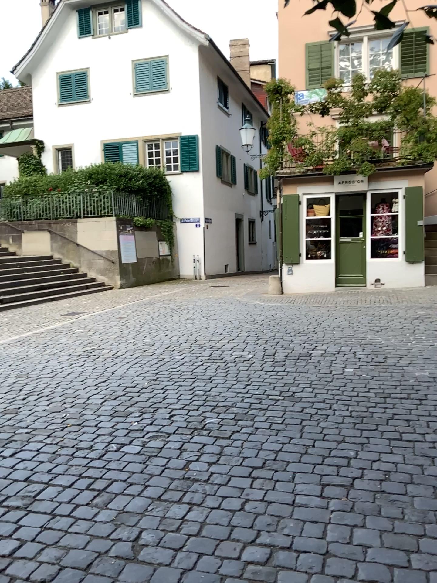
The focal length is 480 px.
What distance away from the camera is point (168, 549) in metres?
2.33

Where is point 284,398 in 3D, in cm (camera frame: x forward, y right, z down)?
(433, 58, 97)

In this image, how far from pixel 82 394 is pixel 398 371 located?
10.4 feet

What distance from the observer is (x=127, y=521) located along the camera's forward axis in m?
2.57

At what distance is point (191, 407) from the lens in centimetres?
422

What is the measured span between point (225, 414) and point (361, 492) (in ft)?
4.91

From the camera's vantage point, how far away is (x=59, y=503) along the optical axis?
110 inches

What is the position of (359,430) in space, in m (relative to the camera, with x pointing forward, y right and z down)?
(3.56, 1.03, 1.04)

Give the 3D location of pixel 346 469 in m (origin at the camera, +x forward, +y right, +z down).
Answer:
(3.00, 0.79, 1.11)

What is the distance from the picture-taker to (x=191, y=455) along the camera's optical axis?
130 inches

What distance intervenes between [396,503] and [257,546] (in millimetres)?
832

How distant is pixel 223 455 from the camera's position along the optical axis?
329cm

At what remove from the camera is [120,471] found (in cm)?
313

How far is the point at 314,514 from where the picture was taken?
255 centimetres

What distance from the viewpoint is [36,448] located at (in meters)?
3.56
